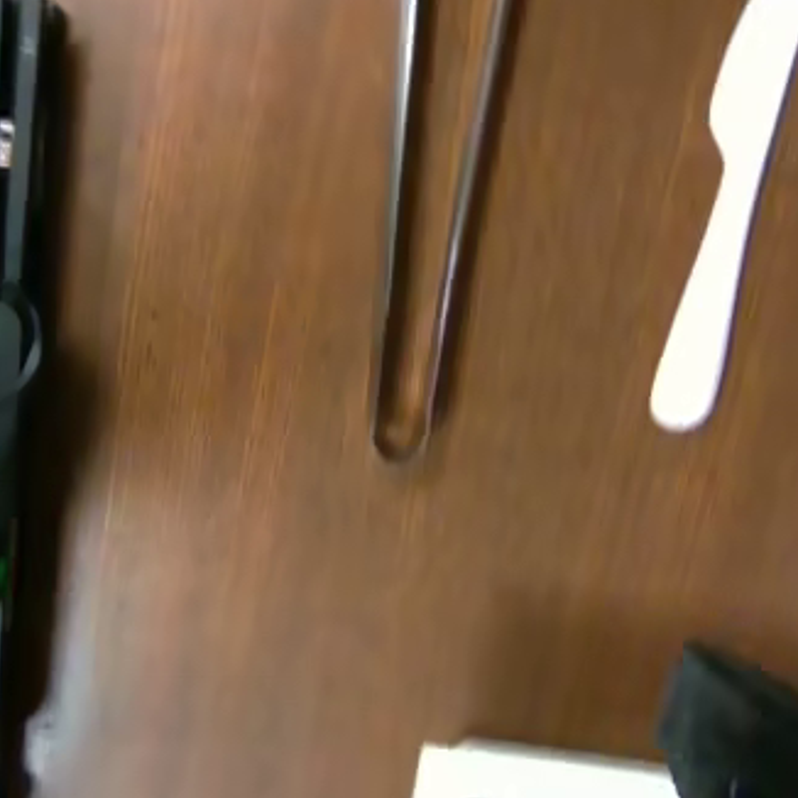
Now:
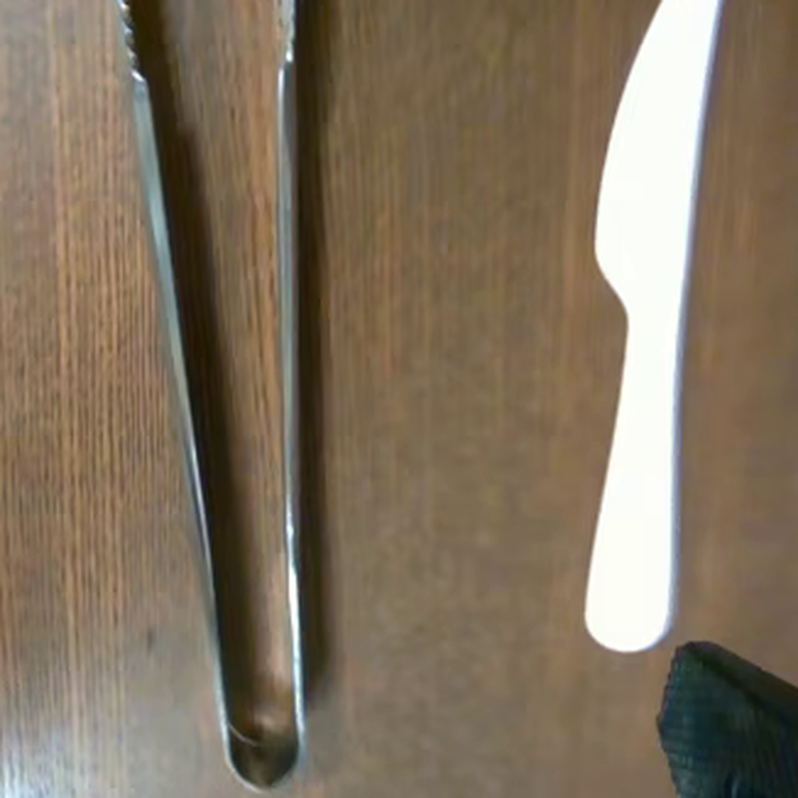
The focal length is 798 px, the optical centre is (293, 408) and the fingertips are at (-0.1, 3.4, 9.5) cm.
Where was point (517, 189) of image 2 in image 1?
[660, 55]
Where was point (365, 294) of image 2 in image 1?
[536, 109]
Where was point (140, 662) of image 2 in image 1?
[314, 367]
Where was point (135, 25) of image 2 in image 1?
out of view
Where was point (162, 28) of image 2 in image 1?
out of view
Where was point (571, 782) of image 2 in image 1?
[614, 528]
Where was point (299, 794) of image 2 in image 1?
[407, 497]
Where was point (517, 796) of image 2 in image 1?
[572, 532]
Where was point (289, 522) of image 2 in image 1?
[447, 277]
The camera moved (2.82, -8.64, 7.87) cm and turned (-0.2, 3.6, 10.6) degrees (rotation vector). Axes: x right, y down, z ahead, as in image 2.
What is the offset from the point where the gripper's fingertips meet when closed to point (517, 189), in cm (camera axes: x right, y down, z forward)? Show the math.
Same point in image 1: (660, 55)
Lens distortion: small
With the camera's turn undone = (660, 55) rotated by (0.2, -3.6, -10.6) degrees = (533, 4)
Shift in y = 4 − 189 = -185 px
Pixels from centre = 4 − 408 = -404 px
Depth = (focal length × move down − pixels from centre × move ahead) ÷ shift = (798 × (-8.64) − (-404) × 7.87) ÷ (-185) = (-6894.72 − (-3179.48)) ÷ (-185) = -3715.24 ÷ (-185) = 20.1 cm
Right of the camera = (x − centre x) × depth ÷ focal length = (517 − 293) × 20.1 ÷ 798 = 5.6 cm
Down from the camera = (y − centre y) × depth ÷ focal length = (189 − 408) × 20.1 ÷ 798 = -5.5 cm
From the fingertips = (right, down, depth) − fingertips = (5.6, -5.5, 20.1) − (-0.1, 3.4, 9.5) = (5.7, -8.9, 10.6) cm
Between the fingers? no
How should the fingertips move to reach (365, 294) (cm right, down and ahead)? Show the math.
Same point in image 1: (536, 109)
Lens distortion: small
With the camera's turn undone = (536, 109) rotated by (0.2, -3.6, -10.6) degrees = (425, 76)
Shift in y = 76 − 294 = -218 px
Pixels from centre = 76 − 408 = -332 px
Depth = (focal length × move down − pixels from centre × move ahead) ÷ shift = (798 × (-8.64) − (-332) × 7.87) ÷ (-218) = (-6894.72 − (-2612.84)) ÷ (-218) = -4281.88 ÷ (-218) = 19.6 cm
Right of the camera = (x − centre x) × depth ÷ focal length = (365 − 293) × 19.6 ÷ 798 = 1.8 cm
Down from the camera = (y − centre y) × depth ÷ focal length = (294 − 408) × 19.6 ÷ 798 = -2.8 cm
From the fingertips = (right, down, depth) − fingertips = (1.8, -2.8, 19.6) − (-0.1, 3.4, 9.5) = (1.9, -6.2, 10.1) cm
Between the fingers? no
